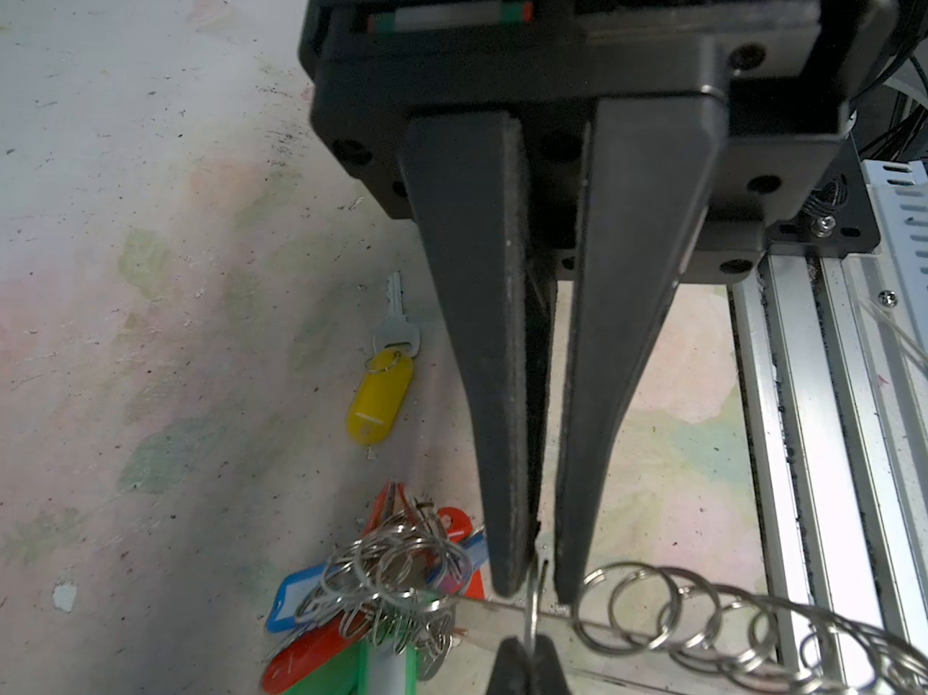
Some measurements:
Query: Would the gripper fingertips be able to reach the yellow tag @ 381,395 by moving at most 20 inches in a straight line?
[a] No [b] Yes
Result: b
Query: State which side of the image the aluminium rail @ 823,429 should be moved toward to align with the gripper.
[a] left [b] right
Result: a
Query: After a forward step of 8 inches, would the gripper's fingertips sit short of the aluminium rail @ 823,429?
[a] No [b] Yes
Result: a
